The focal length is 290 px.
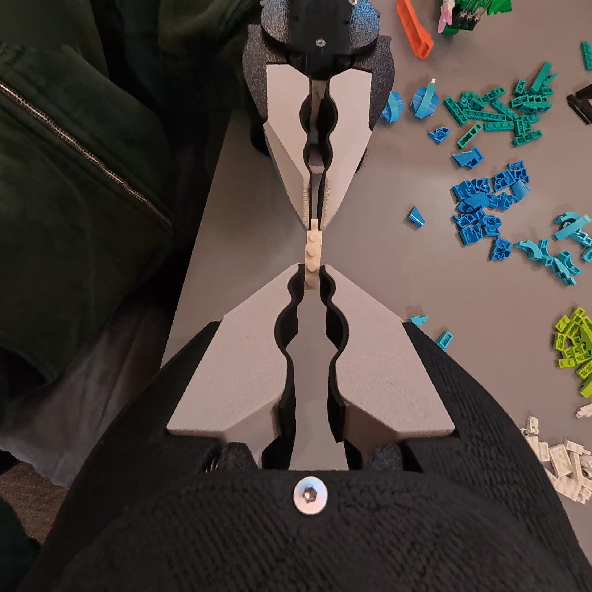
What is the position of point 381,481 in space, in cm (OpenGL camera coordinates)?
(1.6, -3.3, -5.1)

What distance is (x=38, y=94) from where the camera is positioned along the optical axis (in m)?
0.194

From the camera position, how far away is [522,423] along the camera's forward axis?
0.263 metres

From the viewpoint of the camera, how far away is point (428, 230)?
278 millimetres

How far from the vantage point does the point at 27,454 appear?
337mm

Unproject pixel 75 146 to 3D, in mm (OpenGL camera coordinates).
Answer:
(-157, 108, -221)

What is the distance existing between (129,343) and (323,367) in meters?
0.236

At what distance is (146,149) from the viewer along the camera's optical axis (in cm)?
27.8

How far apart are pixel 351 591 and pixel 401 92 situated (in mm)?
368

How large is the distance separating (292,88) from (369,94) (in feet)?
0.147

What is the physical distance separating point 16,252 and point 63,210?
4.3 cm

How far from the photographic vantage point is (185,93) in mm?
272

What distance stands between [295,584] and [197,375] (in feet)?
0.164

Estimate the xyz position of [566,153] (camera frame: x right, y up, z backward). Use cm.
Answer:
(29.0, 15.2, -29.2)

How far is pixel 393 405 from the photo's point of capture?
2.70 inches

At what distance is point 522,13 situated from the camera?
12.02 inches

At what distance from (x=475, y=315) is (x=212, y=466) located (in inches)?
11.22

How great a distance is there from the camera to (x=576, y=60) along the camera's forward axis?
302 millimetres
